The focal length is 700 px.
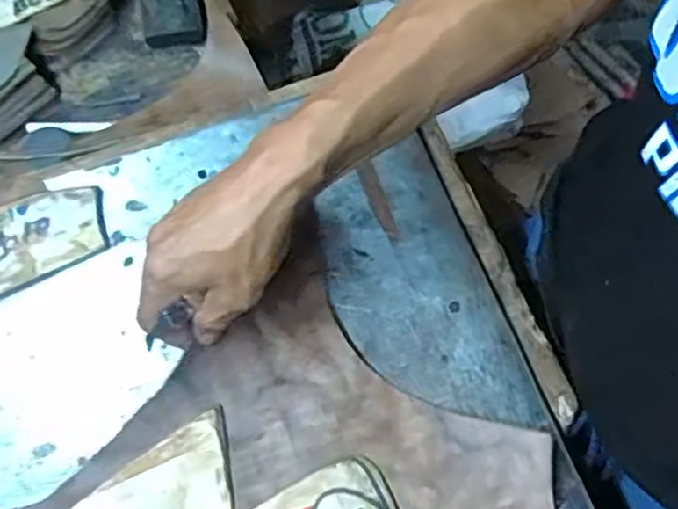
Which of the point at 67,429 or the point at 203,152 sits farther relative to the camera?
the point at 203,152

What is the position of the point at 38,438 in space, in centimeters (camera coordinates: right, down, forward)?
(-18.9, 11.5, 45.5)

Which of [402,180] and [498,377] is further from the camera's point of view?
[402,180]

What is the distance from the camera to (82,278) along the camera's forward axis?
500mm

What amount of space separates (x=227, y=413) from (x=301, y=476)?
63mm

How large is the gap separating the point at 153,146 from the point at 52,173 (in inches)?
3.01

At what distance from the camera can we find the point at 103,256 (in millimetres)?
505

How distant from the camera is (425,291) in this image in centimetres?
47.2

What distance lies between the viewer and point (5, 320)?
1.612 ft

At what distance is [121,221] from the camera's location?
1.697 feet

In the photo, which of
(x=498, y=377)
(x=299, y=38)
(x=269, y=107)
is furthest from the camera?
(x=299, y=38)

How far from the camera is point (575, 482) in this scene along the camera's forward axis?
16.23 inches

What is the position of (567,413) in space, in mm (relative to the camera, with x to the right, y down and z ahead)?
(146, 101, 437)

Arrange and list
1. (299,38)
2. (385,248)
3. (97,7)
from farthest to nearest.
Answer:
(299,38), (97,7), (385,248)

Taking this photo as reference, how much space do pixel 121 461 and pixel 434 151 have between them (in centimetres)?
30.0

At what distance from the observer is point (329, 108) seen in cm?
37.6

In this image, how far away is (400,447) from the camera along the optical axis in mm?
429

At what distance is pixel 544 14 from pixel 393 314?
0.211 meters

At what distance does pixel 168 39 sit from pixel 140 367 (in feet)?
0.988

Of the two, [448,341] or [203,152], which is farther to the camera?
[203,152]

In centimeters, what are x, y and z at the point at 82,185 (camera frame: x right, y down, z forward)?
(-18.8, -5.1, 52.7)

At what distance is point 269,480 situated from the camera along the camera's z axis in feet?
1.401

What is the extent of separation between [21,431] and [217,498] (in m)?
0.136
